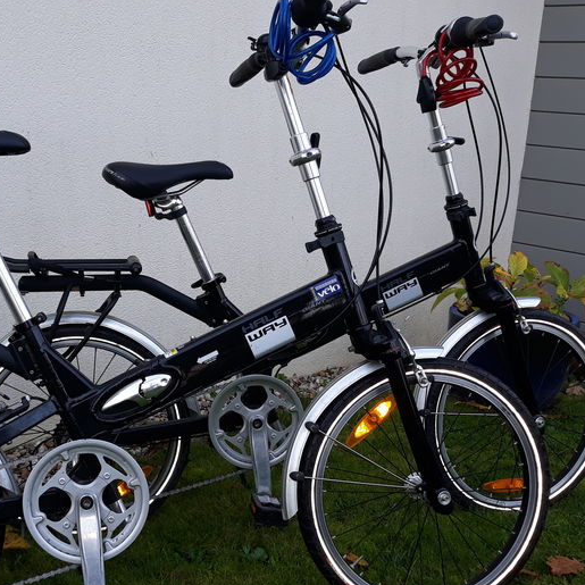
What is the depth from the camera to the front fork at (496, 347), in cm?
195.4
